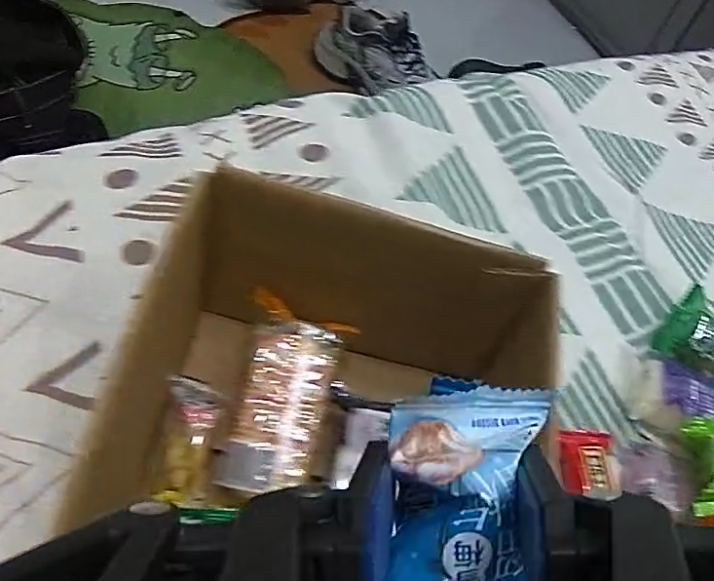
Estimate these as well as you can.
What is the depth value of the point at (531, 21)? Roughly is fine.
~151 centimetres
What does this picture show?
A gripper holding a blue snack packet by an open box of wrapped items on a patterned cloth.
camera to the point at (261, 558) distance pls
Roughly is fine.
~8 centimetres
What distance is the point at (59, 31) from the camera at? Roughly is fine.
~96 centimetres
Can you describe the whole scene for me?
A gripper at the bottom of the view is holding a blue snack packet in front of an open cardboard box with a few wrapped items inside. The box sits on a white cloth with green and brown geometric patterns, and more colourful packets lie to its right. Behind the cloth there's a sneaker and a green and orange mat with a cartoon figure.
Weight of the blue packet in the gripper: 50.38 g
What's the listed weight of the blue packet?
The blue packet is listed at 50.38 g.
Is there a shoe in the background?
Yes, there's a sneaker near the top of the view.
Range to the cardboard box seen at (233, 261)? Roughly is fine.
~32 centimetres
